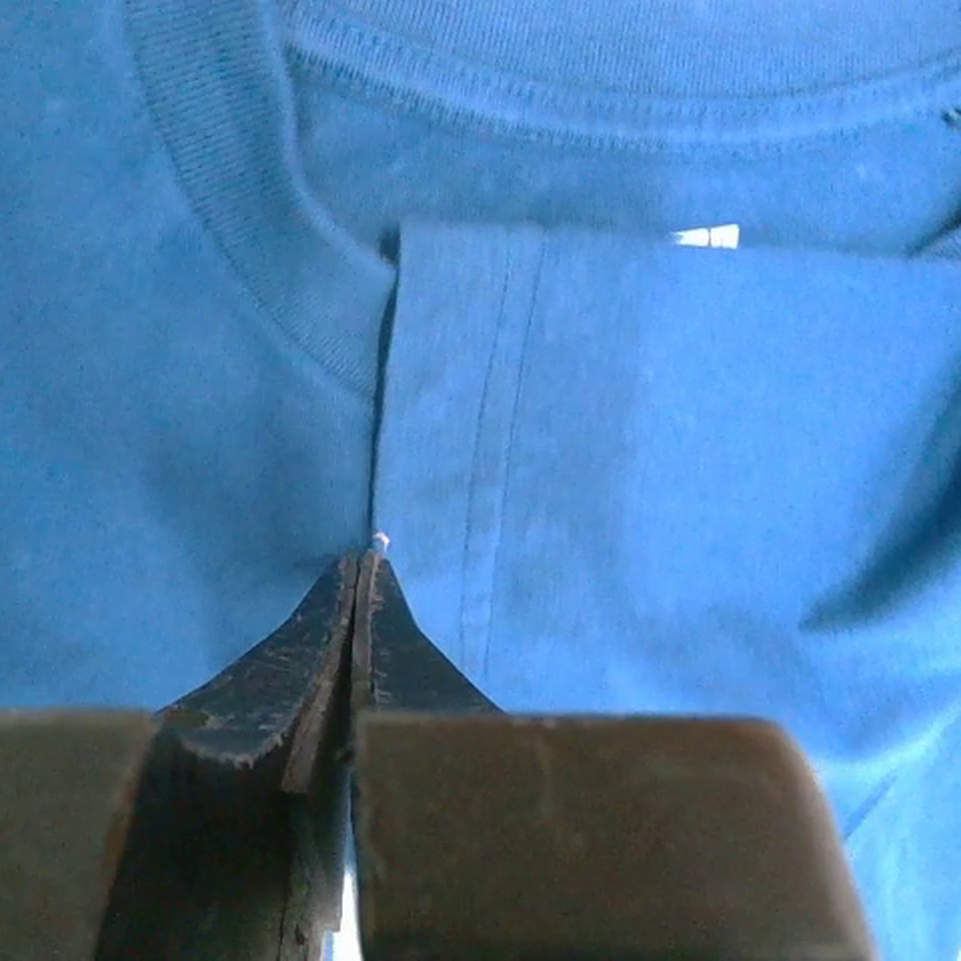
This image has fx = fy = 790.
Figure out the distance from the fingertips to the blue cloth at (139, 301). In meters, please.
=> Roughly 0.063 m.
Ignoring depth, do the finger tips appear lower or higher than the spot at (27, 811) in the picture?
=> Higher.
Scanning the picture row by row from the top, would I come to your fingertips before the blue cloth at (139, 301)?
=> No.
